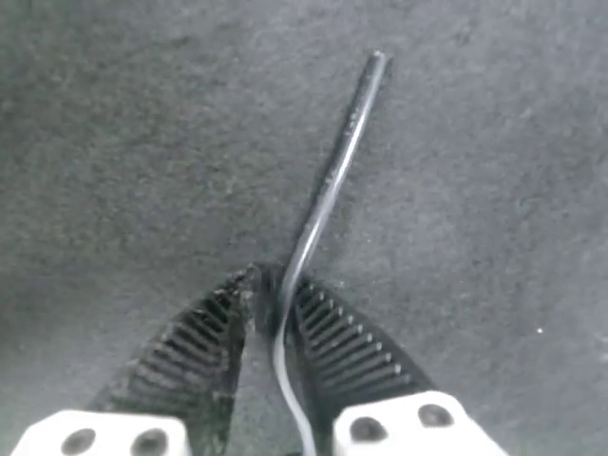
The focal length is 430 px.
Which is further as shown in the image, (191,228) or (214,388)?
(191,228)

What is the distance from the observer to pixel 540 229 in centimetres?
11.9

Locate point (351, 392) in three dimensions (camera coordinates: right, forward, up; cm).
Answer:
(1.1, 8.7, -3.5)

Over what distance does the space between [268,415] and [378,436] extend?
0.076 metres

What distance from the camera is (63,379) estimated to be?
0.133 metres

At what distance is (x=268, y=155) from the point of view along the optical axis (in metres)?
0.108

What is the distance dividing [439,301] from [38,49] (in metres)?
0.121

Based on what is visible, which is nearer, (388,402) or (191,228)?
(388,402)

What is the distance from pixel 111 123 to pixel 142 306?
0.171 ft

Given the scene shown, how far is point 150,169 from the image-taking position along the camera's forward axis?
0.109 metres

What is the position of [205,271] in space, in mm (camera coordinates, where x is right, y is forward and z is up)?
(-26, 121, -14)

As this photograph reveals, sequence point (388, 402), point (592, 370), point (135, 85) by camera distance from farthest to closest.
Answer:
point (592, 370) → point (135, 85) → point (388, 402)

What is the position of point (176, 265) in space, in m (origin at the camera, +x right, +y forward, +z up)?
(-0.034, 0.120, -0.012)

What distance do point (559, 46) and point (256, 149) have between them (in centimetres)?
7.5

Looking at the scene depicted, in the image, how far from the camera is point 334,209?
0.376 feet

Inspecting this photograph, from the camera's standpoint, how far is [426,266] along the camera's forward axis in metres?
0.122

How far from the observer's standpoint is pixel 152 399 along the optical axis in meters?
0.083

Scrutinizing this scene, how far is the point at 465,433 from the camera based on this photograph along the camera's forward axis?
0.073 meters

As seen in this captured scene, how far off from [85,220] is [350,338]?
2.93 inches

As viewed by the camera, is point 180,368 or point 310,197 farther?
point 310,197

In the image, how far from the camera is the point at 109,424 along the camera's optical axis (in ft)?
0.241

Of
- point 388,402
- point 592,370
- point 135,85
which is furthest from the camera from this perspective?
point 592,370

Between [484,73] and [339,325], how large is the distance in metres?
0.069
